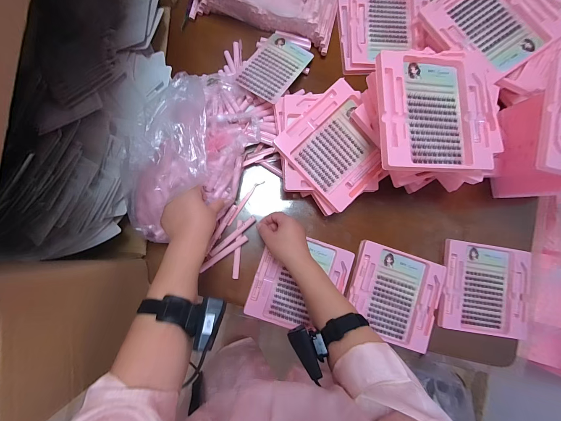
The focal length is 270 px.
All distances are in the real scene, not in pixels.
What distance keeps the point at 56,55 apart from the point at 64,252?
352 mm

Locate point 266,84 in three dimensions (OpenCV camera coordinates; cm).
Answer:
(-3.1, -26.8, 57.2)

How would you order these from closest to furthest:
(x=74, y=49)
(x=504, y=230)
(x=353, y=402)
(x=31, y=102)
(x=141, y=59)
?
(x=353, y=402) < (x=31, y=102) < (x=74, y=49) < (x=141, y=59) < (x=504, y=230)

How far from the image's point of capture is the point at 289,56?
607mm

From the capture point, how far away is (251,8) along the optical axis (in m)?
0.597

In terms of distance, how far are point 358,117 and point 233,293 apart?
448mm

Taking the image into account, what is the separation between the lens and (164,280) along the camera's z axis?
388 mm

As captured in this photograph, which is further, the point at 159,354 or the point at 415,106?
the point at 415,106

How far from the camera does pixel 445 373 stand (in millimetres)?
1265

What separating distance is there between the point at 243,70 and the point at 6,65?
16.24 inches

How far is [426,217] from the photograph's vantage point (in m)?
0.633

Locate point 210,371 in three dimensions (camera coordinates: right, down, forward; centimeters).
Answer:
(-15.3, 35.1, 58.6)

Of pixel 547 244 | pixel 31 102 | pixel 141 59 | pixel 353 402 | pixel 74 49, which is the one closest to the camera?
pixel 353 402

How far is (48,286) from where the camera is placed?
328mm

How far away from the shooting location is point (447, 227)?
0.630 metres

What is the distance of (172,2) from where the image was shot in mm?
611

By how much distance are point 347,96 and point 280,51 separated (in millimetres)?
203

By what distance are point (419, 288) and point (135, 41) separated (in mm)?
786

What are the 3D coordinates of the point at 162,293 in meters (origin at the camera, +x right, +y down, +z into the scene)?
(-0.165, 0.117, 0.376)

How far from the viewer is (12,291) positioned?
27.5 cm

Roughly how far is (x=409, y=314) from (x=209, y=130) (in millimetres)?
583

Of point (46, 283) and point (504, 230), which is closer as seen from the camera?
point (46, 283)

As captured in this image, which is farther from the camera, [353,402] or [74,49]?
[74,49]
